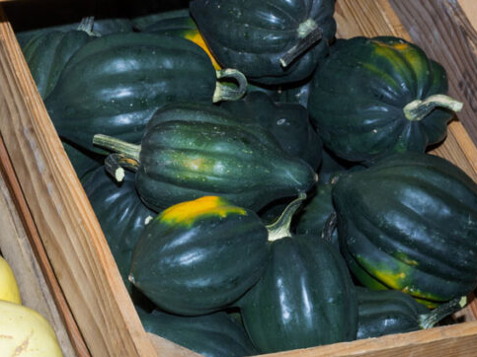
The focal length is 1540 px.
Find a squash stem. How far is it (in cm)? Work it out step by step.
Pixel: (430, 107)
Opposite edges: (402, 112), (460, 101)
Apparent span = √((460 − 402)² + (112 − 101)²) = 59 px
Real span ≈ 4.7 cm
Depth = focal length × real span / apparent span = 1540 × 4.7 / 59 = 122.7 cm
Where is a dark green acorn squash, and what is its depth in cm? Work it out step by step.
Pixel: (209, 160)
Opposite edges: (94, 141), (314, 176)
Apparent span = √((314 − 94)² + (176 − 141)²) = 223 px
Real span ≈ 17.0 cm
Depth = focal length × real span / apparent span = 1540 × 17.0 / 223 = 117.4 cm
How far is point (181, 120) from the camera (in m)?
1.184
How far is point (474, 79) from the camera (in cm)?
131.0
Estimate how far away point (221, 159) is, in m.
1.166
